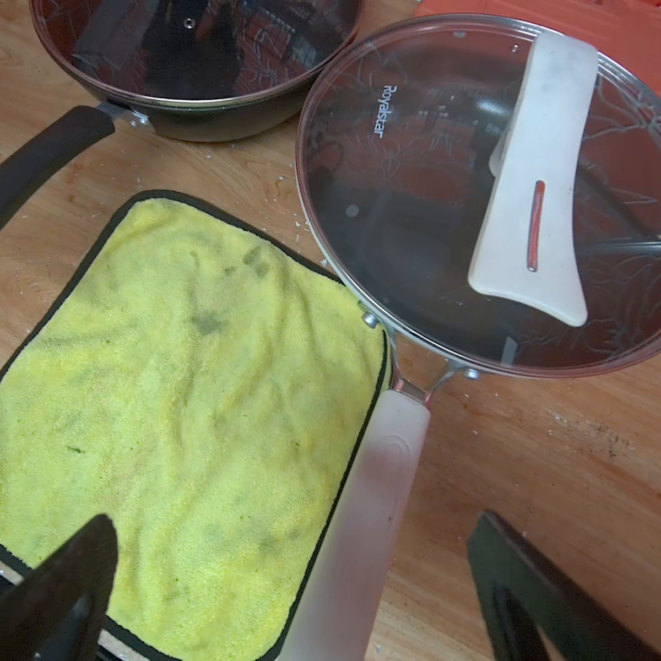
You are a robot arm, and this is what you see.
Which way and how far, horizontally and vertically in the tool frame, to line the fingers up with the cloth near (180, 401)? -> left 9.6 centimetres, then down 9.8 centimetres
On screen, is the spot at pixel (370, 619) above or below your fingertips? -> below
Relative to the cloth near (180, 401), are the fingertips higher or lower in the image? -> lower
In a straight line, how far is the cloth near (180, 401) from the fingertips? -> 22.4 centimetres
